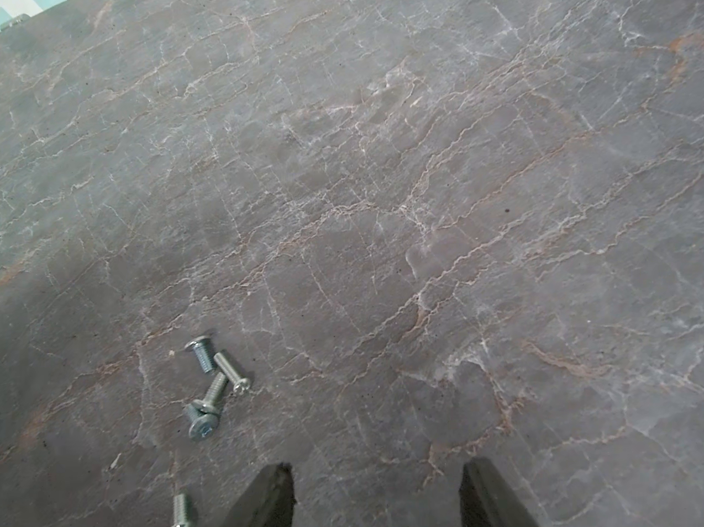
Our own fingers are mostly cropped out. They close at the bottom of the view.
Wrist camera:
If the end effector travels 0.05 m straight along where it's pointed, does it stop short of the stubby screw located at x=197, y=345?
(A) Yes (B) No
A
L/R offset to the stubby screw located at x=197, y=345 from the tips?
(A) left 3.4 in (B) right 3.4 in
A
